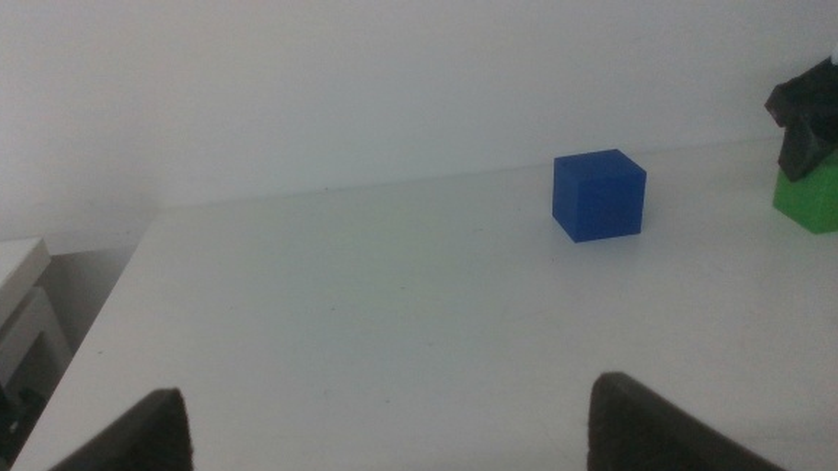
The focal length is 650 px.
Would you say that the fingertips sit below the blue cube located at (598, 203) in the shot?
Yes

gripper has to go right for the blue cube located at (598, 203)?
Yes

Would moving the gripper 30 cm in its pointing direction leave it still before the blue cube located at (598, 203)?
Yes

